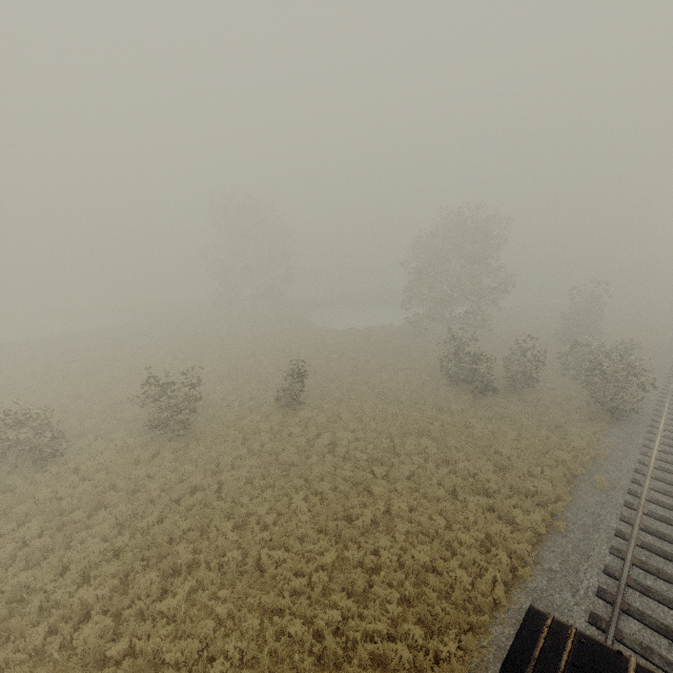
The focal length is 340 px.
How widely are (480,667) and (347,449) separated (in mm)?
10011

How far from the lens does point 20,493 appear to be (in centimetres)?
1338

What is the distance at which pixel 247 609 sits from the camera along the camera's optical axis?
964cm

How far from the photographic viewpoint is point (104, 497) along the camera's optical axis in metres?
13.5

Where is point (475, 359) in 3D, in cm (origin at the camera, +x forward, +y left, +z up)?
(2383, -987, -160)

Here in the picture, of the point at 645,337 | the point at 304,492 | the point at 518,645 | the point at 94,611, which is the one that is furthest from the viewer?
the point at 645,337

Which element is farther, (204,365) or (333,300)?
(333,300)

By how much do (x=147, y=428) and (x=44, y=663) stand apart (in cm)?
980

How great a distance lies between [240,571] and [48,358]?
3027 centimetres

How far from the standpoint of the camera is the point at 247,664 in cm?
837

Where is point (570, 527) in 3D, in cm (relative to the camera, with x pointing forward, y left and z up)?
(1215, -845, -689)

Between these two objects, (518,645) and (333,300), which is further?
(333,300)

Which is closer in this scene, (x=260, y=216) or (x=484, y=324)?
(x=484, y=324)

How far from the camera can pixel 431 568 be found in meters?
11.0

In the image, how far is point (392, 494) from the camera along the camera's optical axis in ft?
45.7

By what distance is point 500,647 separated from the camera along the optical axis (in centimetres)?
841

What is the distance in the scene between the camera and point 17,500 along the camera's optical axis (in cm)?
1327

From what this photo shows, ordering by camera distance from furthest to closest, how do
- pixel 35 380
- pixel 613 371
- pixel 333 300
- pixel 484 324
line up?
1. pixel 333 300
2. pixel 484 324
3. pixel 35 380
4. pixel 613 371
